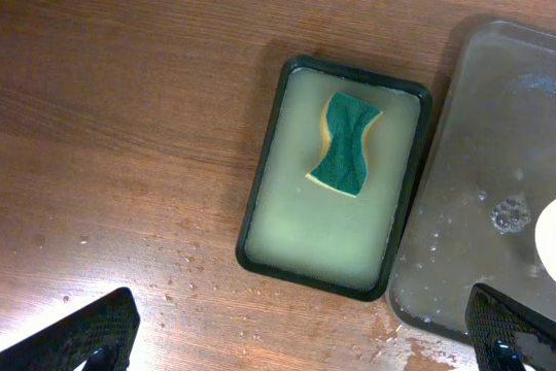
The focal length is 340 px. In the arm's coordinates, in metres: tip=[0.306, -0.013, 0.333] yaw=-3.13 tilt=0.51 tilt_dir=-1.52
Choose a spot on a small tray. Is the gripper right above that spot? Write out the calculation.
Small tray: at (249, 220)
Going straight down, the gripper lands at: (310, 224)
Offset right in the picture: about -0.079 m
Offset up in the picture: about 0.004 m
Picture right, in the arm's axes = (cos(yaw), sin(yaw)) = (cos(-3.13), sin(-3.13)) = (-1.000, -0.012)
Picture up, in the arm's axes = (-sin(yaw), cos(yaw)) = (0.012, -1.000)
Move = offset right * picture right + offset up * picture up = -0.079 * (-1.000, -0.012) + 0.004 * (0.012, -1.000) = (0.079, -0.003) m
New position = tip + move = (0.306, -0.013) + (0.079, -0.003) = (0.385, -0.016) m
Distance to move = sqrt(0.079^2 + (-0.003)^2) = 0.079 m
Lined up (within 0.02 m)? 0.079 >= 0.02, so no
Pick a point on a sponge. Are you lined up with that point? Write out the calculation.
Sponge: at (345, 145)
Going straight down, the gripper lands at: (310, 224)
Offset right in the picture: about 0.043 m
Offset up in the picture: about 0.100 m
Picture right, in the arm's axes = (cos(yaw), sin(yaw)) = (cos(-3.13), sin(-3.13)) = (-1.000, -0.012)
Picture up, in the arm's axes = (-sin(yaw), cos(yaw)) = (0.012, -1.000)
Move = offset right * picture right + offset up * picture up = 0.043 * (-1.000, -0.012) + 0.100 * (0.012, -1.000) = (-0.042, -0.101) m
New position = tip + move = (0.306, -0.013) + (-0.042, -0.101) = (0.264, -0.114) m
Distance to move = sqrt((-0.042)^2 + (-0.101)^2) = 0.109 m
Lined up (within 0.02 m)? 0.109 >= 0.02, so no
